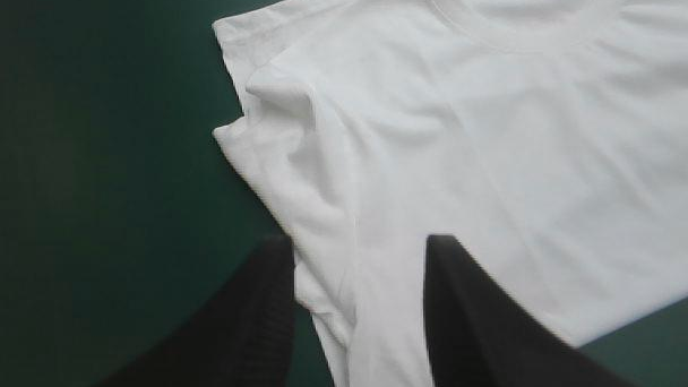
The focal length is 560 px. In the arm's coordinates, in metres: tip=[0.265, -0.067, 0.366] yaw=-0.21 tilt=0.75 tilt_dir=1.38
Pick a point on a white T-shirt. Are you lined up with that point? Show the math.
White T-shirt: at (509, 92)
Spot straight below the gripper: (372, 329)
Offset right in the image ≈ 0.115 m
Offset up in the image ≈ 0.172 m
Image right, in the arm's axes = (cos(yaw), sin(yaw)) = (cos(-0.21), sin(-0.21)) = (0.978, -0.208)
Image up, in the arm's axes = (-sin(yaw), cos(yaw)) = (0.208, 0.978)
Move = offset right * image right + offset up * image up = 0.115 * (0.978, -0.208) + 0.172 * (0.208, 0.978) = (0.148, 0.144) m
Goal = tip + move = (0.265, -0.067) + (0.148, 0.144) = (0.413, 0.077) m
Distance to move = sqrt(0.148^2 + 0.144^2) = 0.206 m
Lined up (within 0.02 m)? 0.206 >= 0.02, so no
